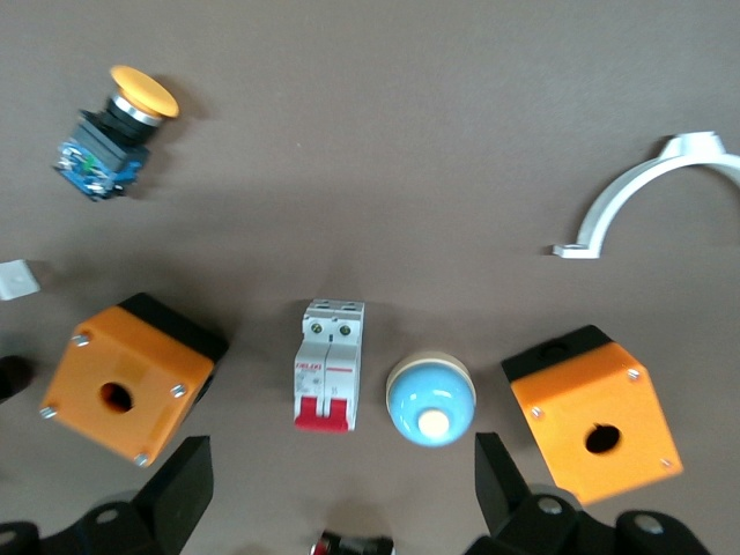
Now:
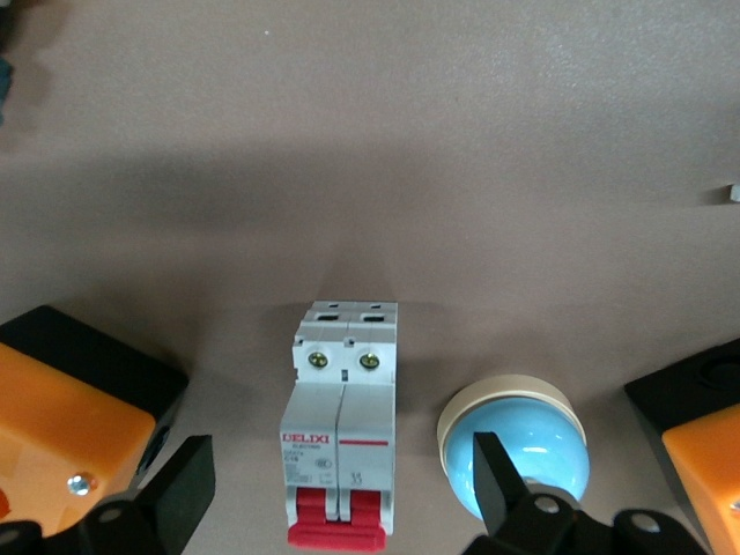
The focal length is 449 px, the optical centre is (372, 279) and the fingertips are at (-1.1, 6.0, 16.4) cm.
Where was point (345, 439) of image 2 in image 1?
[329, 367]
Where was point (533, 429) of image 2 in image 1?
[442, 382]
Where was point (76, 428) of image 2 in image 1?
[175, 361]
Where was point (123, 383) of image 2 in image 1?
[194, 341]
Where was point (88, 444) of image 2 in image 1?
[182, 369]
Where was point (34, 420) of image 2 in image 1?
[154, 353]
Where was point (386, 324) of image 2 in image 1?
[356, 311]
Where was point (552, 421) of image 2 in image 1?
[454, 378]
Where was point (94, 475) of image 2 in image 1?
[187, 385]
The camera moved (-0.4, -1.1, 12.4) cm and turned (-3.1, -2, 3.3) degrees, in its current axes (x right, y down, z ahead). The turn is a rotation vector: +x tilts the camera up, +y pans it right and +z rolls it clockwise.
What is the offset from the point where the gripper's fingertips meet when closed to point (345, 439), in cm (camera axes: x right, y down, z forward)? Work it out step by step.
Match in image 1: (329, 367)
Lens distortion: small
With the camera's turn undone = (329, 367) rotated by (3.1, 2, -3.3) degrees = (349, 344)
Shift in y = 344 - 439 = -95 px
Pixels from centre = 344 - 279 = 65 px
Depth = (focal length × move down - pixels from centre × move ahead) / shift = (449 × (-1.1) - 65 × 12.4) / (-95) = (-493.9 - 806) / (-95) = -1299.9 / (-95) = 13.7 cm
Right of the camera = (x - centre x) × depth / focal length = (345 - 372) × 13.7 / 449 = -0.8 cm
Down from the camera = (y - centre y) × depth / focal length = (439 - 279) × 13.7 / 449 = 4.9 cm
From the fingertips = (right, down, depth) - fingertips = (-0.8, 4.9, 13.7) - (-1.1, 6.0, 16.4) = (0.3, -1.1, -2.7) cm
Is that point where the fingertips would close? maybe
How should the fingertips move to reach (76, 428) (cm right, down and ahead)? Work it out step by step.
Match in image 1: (175, 361)
Lens distortion: small
With the camera's turn undone = (175, 361) rotated by (3.1, 2, -3.3) degrees = (199, 346)
Shift in x = 199 - 76 = 123 px
Pixels from centre = 199 - 372 = -173 px
Depth = (focal length × move right - pixels from centre × move ahead) / shift = (449 × (-0.4) - (-173) × 12.4) / 123 = (-179.6 - (-2145.2)) / 123 = 1965.6 / 123 = 16.0 cm
Right of the camera ≈ -10.7 cm
Down from the camera ≈ 5.4 cm
From the fingertips = (right, down, depth) - fingertips = (-10.7, 5.4, 16.0) - (-1.1, 6.0, 16.4) = (-9.6, -0.6, -0.4) cm
Is that point where the fingertips would close? no
